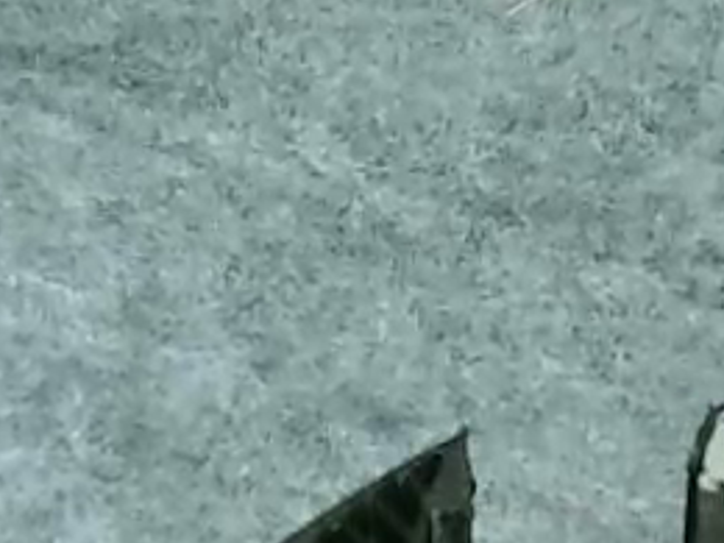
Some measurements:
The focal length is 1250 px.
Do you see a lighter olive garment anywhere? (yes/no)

no

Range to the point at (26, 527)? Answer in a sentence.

In this image, the depth of the point at (26, 527) is roughly 16.7 cm.

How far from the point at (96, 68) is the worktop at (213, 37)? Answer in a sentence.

The vector from the worktop at (213, 37) to the point at (96, 68) has a length of 1.6 cm.

